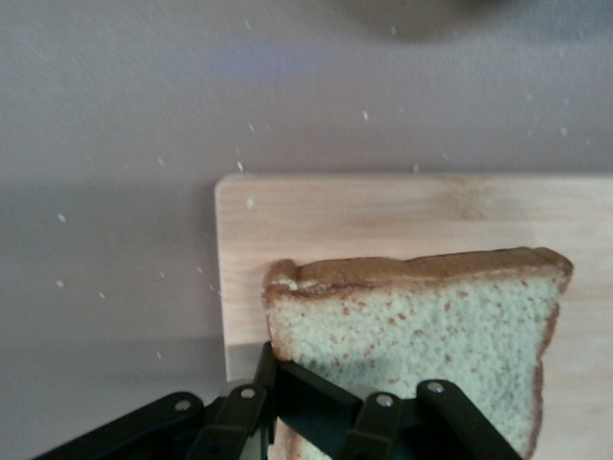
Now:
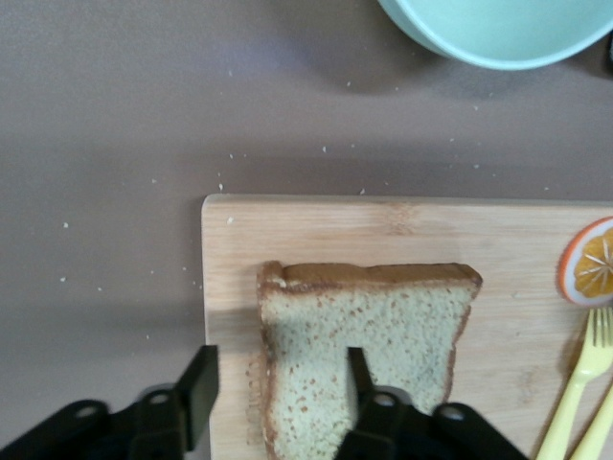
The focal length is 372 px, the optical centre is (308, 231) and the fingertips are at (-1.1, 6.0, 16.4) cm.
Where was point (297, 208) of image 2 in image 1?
[334, 187]
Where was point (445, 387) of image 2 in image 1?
[533, 418]
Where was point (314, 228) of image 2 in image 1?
[356, 213]
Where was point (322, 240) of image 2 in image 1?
[367, 227]
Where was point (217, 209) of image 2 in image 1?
[235, 191]
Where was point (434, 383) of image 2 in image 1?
[516, 413]
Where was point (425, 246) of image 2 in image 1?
[503, 234]
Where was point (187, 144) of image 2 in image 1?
[198, 113]
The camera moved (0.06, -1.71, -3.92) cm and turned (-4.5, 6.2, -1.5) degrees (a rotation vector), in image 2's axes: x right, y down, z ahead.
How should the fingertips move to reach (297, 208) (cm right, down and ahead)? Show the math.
Match in image 1: (334, 187)
Lens distortion: small
Corrected for the turn = (334, 187) rotated by (4.5, -6.2, 1.5) degrees = (295, 157)
Shift in y = 157 − 208 = -51 px
Pixels from centre = 157 − 231 = -74 px
Depth = (focal length × move down − pixels from centre × move ahead) ÷ shift = (372 × (-1.71) − (-74) × (-3.92)) ÷ (-51) = (-636.12 − 290.08) ÷ (-51) = -926.2 ÷ (-51) = 18.2 cm
Right of the camera = (x − centre x) × depth ÷ focal length = (297 − 308) × 18.2 ÷ 372 = -0.5 cm
Down from the camera = (y − centre y) × depth ÷ focal length = (208 − 231) × 18.2 ÷ 372 = -1.1 cm
From the fingertips = (right, down, depth) − fingertips = (-0.5, -1.1, 18.2) − (-1.1, 6.0, 16.4) = (0.6, -7.1, 1.8) cm
Between the fingers? no
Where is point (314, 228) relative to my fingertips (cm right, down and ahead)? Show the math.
Match in image 1: (356, 213)
Lens distortion: small
Corrected for the turn = (356, 213) rotated by (4.5, -6.2, 1.5) degrees = (316, 185)
Shift in y = 185 − 228 = -43 px
Pixels from centre = 185 − 231 = -46 px
Depth = (focal length × move down − pixels from centre × move ahead) ÷ shift = (372 × (-1.71) − (-46) × (-3.92)) ÷ (-43) = (-636.12 − 180.32) ÷ (-43) = -816.44 ÷ (-43) = 19.0 cm
Right of the camera = (x − centre x) × depth ÷ focal length = (314 − 308) × 19.0 ÷ 372 = 0.3 cm
Down from the camera = (y − centre y) × depth ÷ focal length = (228 − 231) × 19.0 ÷ 372 = -0.2 cm
From the fingertips = (right, down, depth) − fingertips = (0.3, -0.2, 19.0) − (-1.1, 6.0, 16.4) = (1.4, -6.2, 2.6) cm
Between the fingers? no
